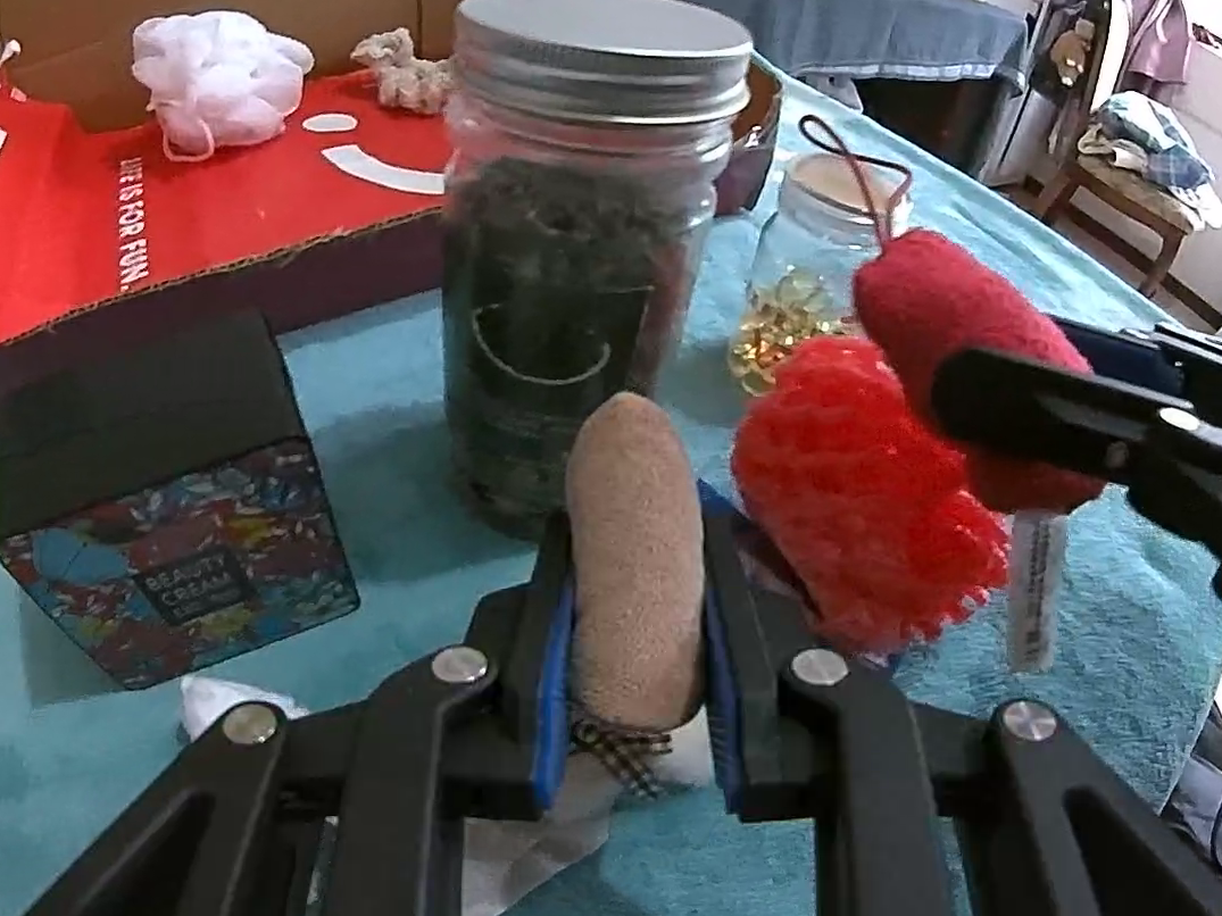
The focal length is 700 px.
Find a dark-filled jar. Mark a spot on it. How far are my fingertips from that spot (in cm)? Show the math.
Where the fingertips would meet: at (634, 541), depth ≈ 13.1 cm
Dark-filled jar: at (592, 106), depth ≈ 10.6 cm
Ahead = object depth − fingertip depth = 10.6 − 13.1 = -2.5 cm
Right of the fingertips ≈ -0.7 cm
Down from the fingertips ≈ -7.5 cm
Straight-line distance = √(ahead² + right² + down²) = √((-2.5)² + (-0.7)² + (-7.5)²) = 7.9 cm
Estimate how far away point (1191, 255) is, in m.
1.959
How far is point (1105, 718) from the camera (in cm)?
15.0
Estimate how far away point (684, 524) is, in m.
0.101
